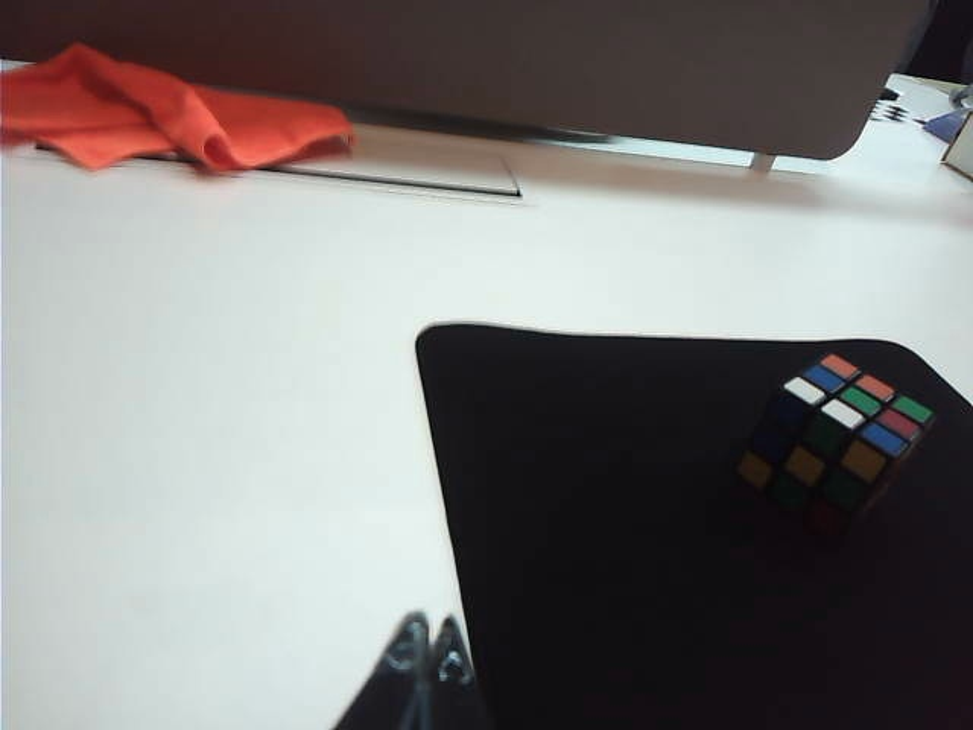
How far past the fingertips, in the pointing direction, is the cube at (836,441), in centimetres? 19.6
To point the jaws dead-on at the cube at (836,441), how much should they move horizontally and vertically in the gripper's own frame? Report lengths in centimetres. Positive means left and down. [-16.1, 10.3]
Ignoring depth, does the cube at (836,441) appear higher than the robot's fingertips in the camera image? yes
